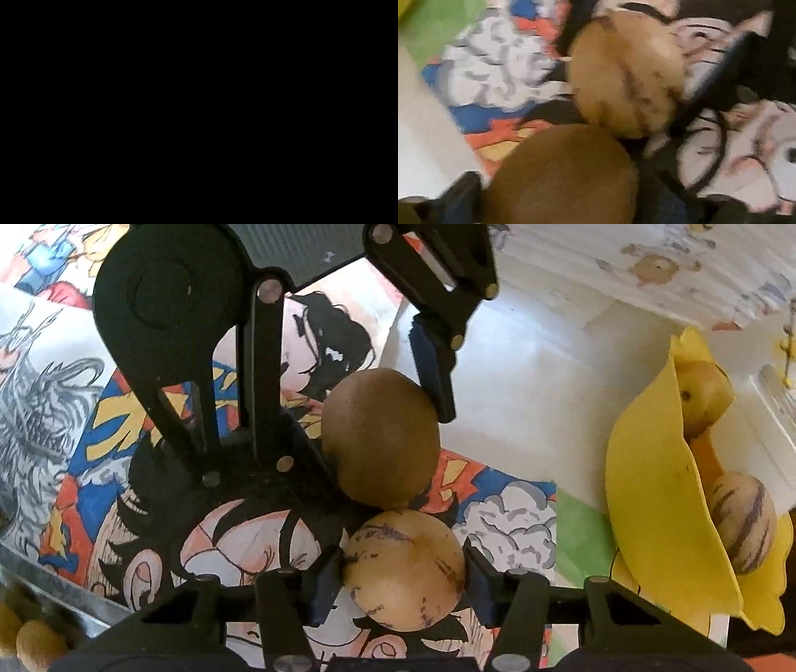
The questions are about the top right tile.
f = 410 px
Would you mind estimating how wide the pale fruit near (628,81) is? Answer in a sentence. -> The true width of the pale fruit near (628,81) is 4.6 centimetres.
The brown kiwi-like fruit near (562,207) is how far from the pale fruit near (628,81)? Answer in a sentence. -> The brown kiwi-like fruit near (562,207) lies at a distance from the pale fruit near (628,81) of about 5.0 centimetres.
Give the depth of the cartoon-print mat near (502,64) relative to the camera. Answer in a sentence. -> The cartoon-print mat near (502,64) has a depth from the camera of 21.1 centimetres.
